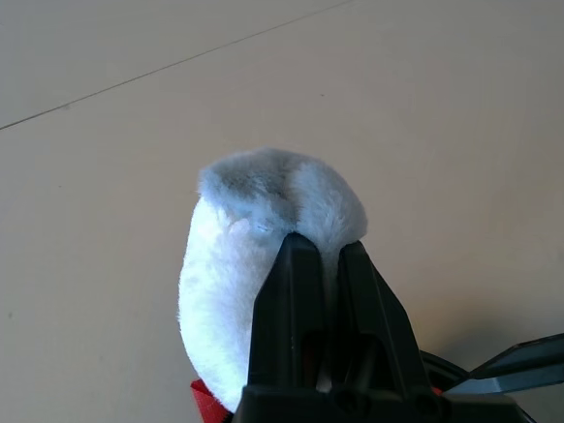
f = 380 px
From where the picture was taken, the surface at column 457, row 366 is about 21.7 centimetres away.
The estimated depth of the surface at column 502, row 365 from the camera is 18.2 centimetres.
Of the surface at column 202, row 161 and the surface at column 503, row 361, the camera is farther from the surface at column 202, row 161.
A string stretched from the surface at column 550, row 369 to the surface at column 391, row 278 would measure 9.6 centimetres.
